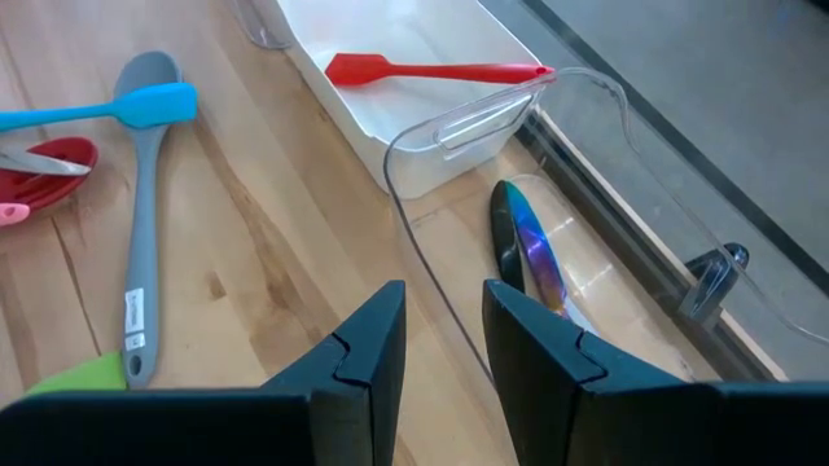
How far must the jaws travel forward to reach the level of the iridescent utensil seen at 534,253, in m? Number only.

0.201

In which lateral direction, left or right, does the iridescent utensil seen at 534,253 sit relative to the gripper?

right

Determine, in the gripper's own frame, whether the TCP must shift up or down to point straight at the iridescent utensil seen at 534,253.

down

